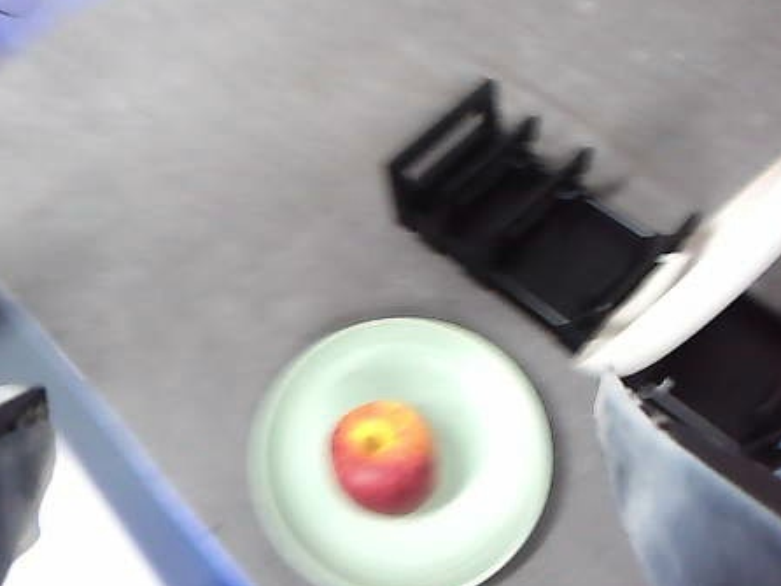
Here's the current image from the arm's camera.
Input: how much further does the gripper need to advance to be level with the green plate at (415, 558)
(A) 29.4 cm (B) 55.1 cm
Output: A
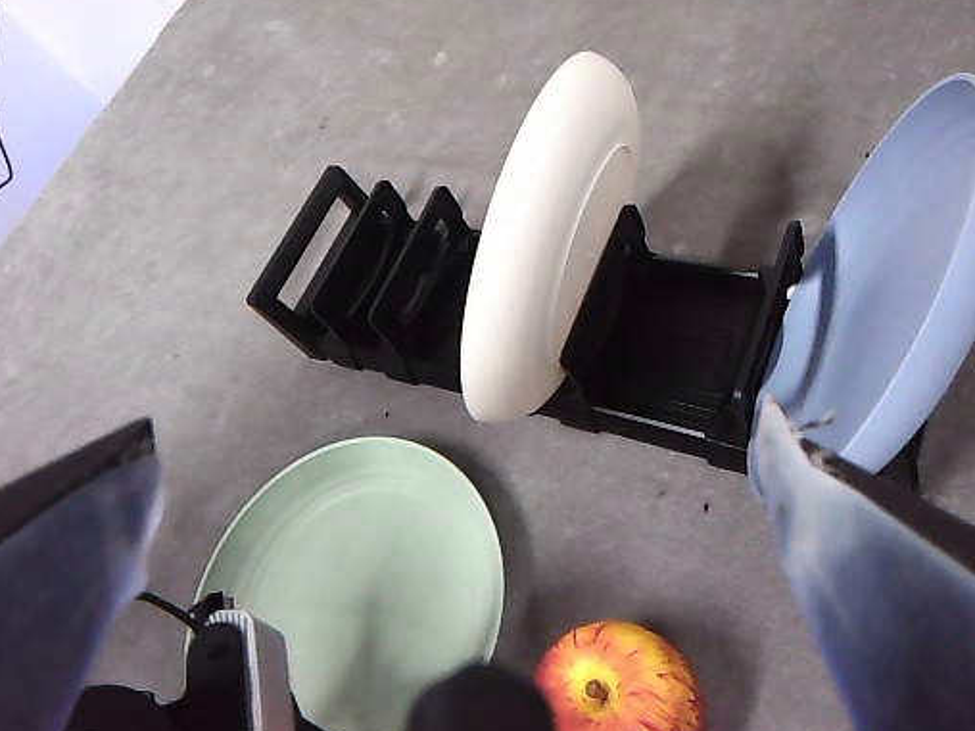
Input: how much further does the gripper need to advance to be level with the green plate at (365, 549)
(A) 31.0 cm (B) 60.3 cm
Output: A
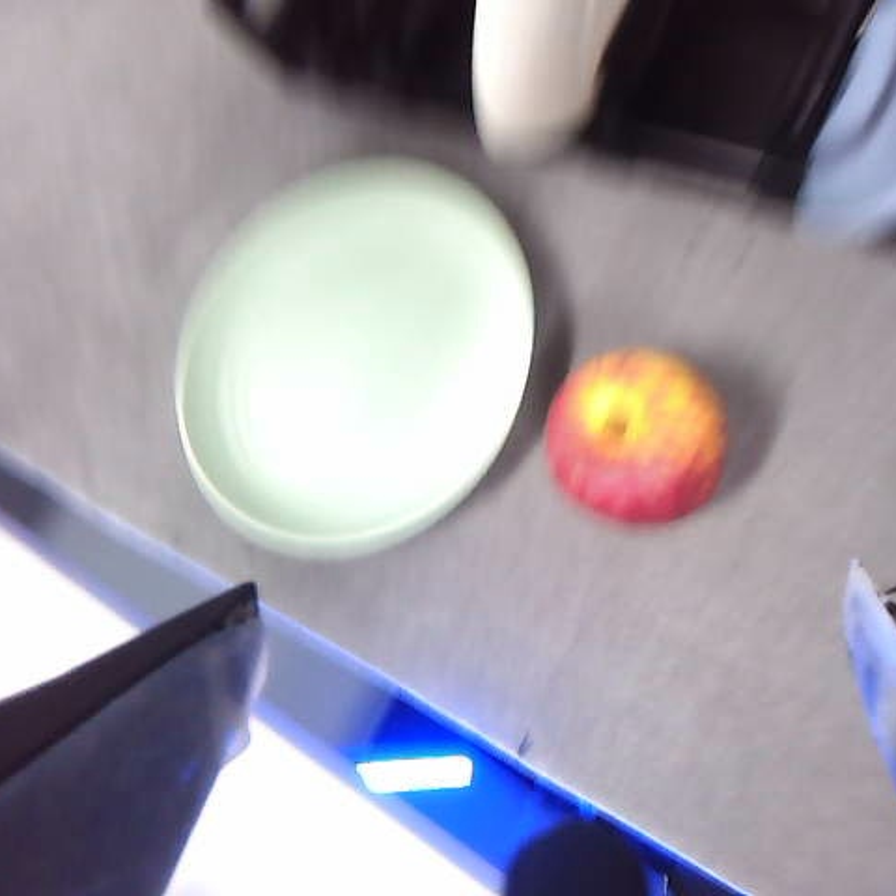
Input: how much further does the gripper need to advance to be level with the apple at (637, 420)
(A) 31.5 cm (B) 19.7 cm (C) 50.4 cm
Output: B
